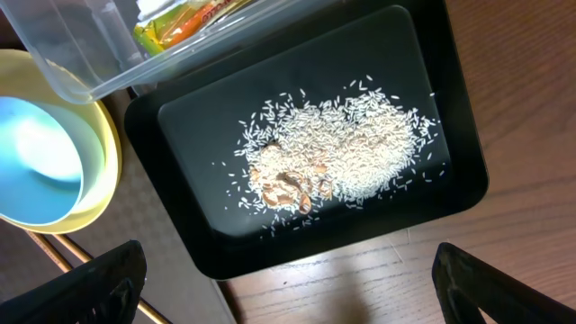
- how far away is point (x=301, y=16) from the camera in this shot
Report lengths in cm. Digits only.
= 23.8
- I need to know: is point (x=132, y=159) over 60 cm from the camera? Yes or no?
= no
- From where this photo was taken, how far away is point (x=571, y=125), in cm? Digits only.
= 25.2
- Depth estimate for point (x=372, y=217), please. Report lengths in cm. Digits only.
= 28.4
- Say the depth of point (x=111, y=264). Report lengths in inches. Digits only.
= 3.2
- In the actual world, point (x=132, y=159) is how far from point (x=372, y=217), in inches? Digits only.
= 9.8
